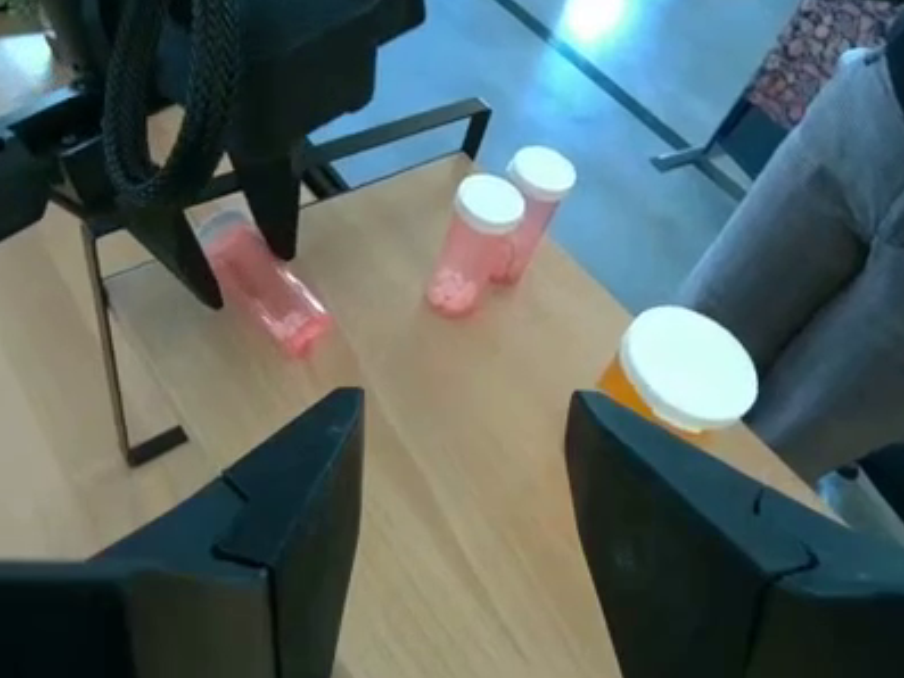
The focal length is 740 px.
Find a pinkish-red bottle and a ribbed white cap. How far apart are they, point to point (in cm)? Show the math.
Pinkish-red bottle: at (540, 171), depth: about 30.8 cm
Ribbed white cap: at (490, 205), depth: about 29.4 cm
Difference across the image: about 2.8 cm
Depth difference = 30.8 - 29.4 = 1.4 cm
Straight-line distance = sqrt(difference across the image^2 + depth difference^2) = sqrt(2.8^2 + 1.4^2) = 3.1 cm
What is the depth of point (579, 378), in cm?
31.9
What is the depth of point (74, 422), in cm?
40.5
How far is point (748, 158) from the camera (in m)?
2.084
